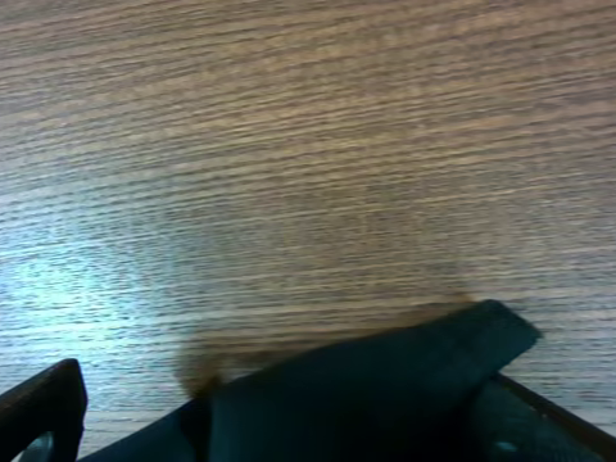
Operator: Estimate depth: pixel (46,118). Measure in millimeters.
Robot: 129 mm from the camera.
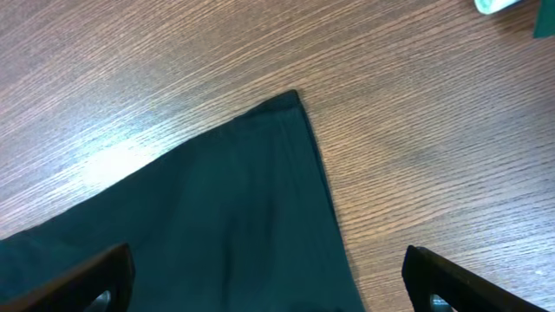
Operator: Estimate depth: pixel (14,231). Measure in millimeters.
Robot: 283 mm from the camera.
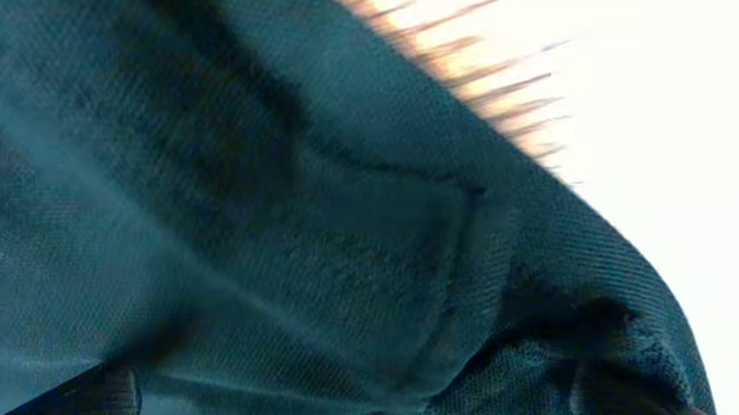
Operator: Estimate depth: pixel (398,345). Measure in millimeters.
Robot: 88 mm from the camera.
